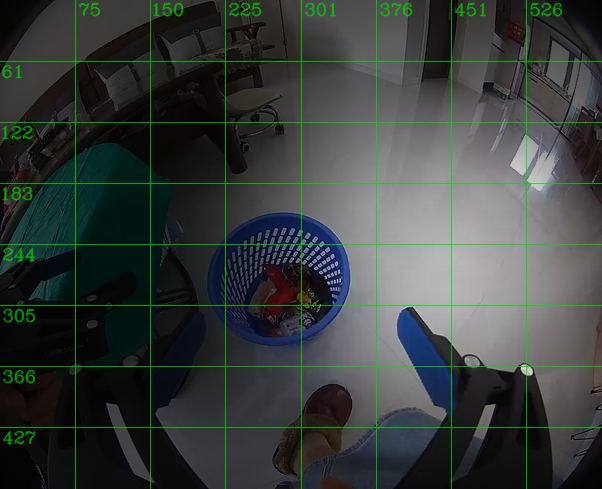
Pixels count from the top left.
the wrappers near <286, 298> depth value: 21 in
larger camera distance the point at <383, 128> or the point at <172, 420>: the point at <383, 128>
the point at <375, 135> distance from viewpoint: 40 in
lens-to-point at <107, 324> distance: 10 in
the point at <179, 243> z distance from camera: 29 in
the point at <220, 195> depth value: 33 in
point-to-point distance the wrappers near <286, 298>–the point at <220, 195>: 21 in
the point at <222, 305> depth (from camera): 15 in
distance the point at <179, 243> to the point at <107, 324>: 21 in
